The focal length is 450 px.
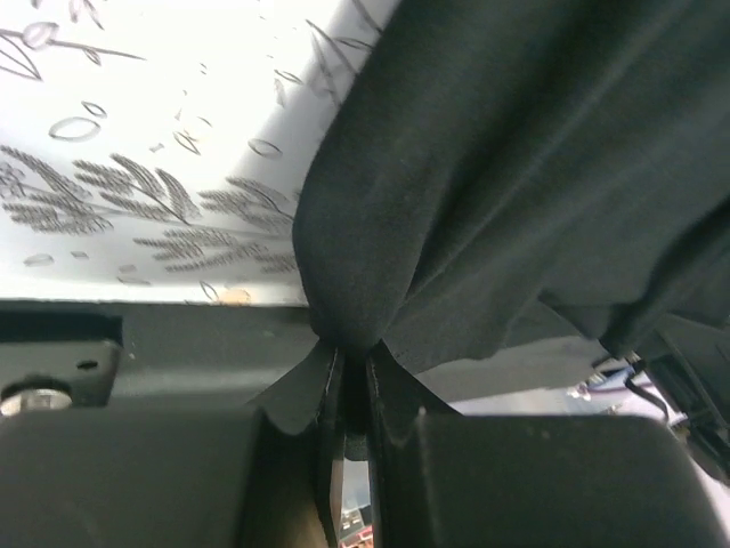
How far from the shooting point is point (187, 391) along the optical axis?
0.628ft

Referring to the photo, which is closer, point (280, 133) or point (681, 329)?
point (280, 133)

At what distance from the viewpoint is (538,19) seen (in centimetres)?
10.2

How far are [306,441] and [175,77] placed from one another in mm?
73

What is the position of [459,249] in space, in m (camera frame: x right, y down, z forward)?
(0.035, -0.010, 0.151)

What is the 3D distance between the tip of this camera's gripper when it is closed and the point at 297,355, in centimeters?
6.1

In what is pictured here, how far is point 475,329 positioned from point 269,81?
0.173 m

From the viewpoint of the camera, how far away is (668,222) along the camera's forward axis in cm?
21.3

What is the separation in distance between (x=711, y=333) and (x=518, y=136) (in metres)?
0.241

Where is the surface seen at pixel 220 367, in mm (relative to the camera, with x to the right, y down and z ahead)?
(-56, 37, 185)

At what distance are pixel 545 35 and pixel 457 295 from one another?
10.8 cm

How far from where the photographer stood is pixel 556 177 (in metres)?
0.150

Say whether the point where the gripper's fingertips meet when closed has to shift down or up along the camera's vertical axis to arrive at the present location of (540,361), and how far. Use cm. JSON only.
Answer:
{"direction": "down", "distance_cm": 4.8}

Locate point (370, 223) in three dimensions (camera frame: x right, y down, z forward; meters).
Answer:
(0.004, -0.015, 0.123)

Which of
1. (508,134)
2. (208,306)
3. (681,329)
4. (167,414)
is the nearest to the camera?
(167,414)

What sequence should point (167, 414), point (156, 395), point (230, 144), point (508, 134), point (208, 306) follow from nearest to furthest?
point (167, 414) < point (230, 144) < point (508, 134) < point (208, 306) < point (156, 395)

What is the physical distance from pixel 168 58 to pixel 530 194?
0.385 feet

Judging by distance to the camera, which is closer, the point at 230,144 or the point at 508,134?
the point at 230,144

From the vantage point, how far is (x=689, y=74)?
13.3 cm

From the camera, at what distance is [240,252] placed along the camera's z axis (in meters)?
0.135

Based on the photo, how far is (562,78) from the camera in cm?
11.6

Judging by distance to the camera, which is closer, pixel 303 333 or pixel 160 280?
pixel 160 280

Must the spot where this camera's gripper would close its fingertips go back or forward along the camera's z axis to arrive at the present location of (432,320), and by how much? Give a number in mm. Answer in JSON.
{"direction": "forward", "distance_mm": 56}

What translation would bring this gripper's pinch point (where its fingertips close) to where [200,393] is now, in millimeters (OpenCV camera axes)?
(-68, 33, 48)

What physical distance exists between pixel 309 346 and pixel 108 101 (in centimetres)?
13.3

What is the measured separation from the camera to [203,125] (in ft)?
0.321

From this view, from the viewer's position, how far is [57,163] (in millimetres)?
93
